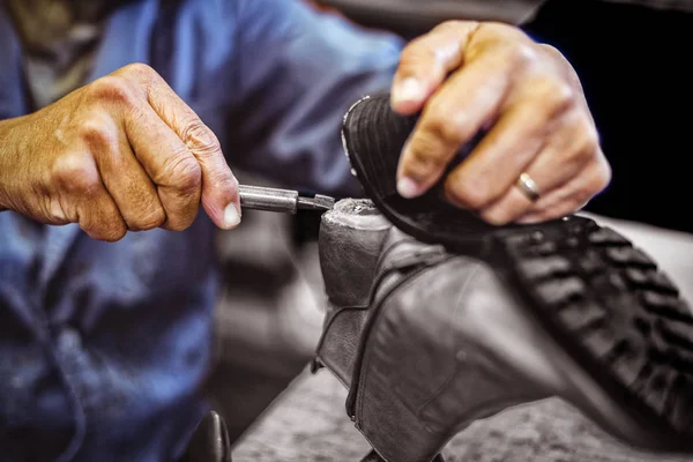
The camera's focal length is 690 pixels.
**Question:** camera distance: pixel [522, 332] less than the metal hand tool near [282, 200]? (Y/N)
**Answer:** Y.

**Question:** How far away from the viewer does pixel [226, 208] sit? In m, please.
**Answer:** I'd say 0.360 metres.

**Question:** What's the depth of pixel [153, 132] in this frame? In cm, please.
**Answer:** It's about 35.3 centimetres away.

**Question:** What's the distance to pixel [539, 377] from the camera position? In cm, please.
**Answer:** Looks like 26.1 centimetres.

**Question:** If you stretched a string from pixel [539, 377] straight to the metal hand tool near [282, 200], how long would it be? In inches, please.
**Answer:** About 5.9 inches apart.

